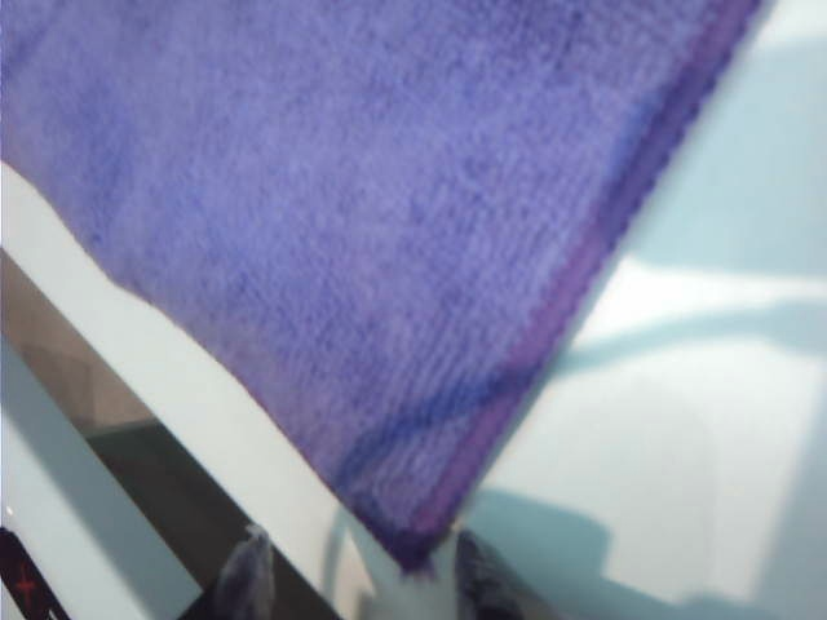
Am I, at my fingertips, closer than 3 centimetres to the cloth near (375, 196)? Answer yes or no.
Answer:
No.
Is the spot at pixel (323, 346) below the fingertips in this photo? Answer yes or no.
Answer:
No.
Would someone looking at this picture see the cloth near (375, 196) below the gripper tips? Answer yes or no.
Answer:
No.
